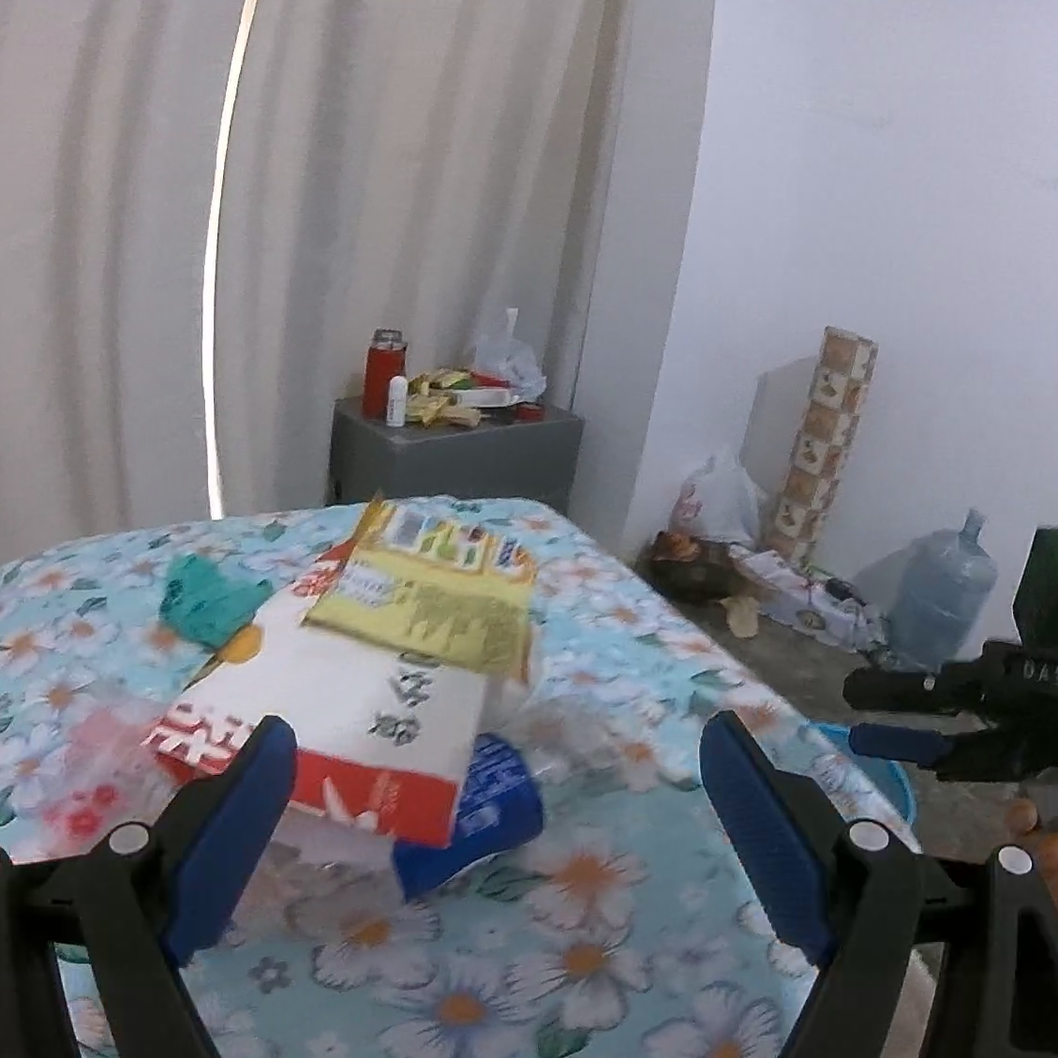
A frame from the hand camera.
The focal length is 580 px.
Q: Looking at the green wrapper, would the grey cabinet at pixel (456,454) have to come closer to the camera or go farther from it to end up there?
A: closer
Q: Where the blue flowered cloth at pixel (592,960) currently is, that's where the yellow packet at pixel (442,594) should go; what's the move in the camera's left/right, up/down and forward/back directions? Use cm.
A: right 6.9, down 16.9 and back 4.6
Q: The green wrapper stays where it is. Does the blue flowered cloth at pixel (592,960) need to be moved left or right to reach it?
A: left
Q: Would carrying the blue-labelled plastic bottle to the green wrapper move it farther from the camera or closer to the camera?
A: farther
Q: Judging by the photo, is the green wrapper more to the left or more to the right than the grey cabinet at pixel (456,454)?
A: left
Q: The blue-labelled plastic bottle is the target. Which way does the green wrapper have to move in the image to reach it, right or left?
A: right
